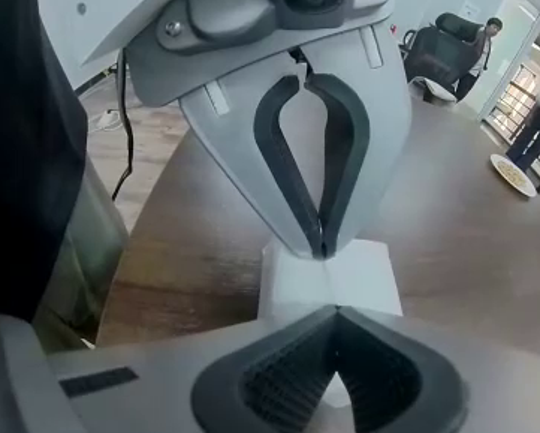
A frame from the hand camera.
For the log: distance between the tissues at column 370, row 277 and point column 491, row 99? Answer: Roughly 477.4 cm.
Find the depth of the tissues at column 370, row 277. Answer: Roughly 11.9 cm.
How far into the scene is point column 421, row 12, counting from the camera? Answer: Roughly 187.1 cm.
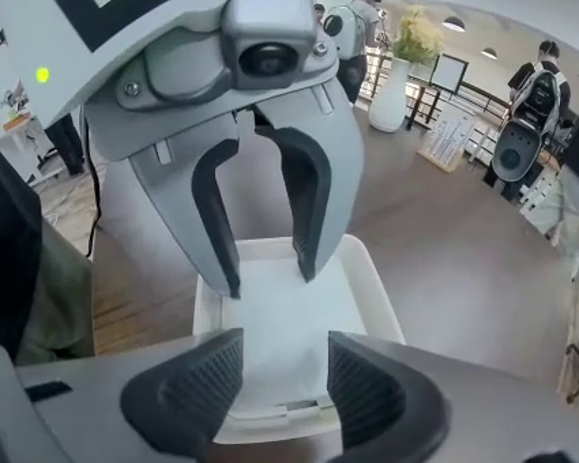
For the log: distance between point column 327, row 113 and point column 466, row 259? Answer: Roughly 29.9 cm.
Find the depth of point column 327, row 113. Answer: Roughly 10.3 cm.
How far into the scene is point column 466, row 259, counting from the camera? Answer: Roughly 24.7 cm.
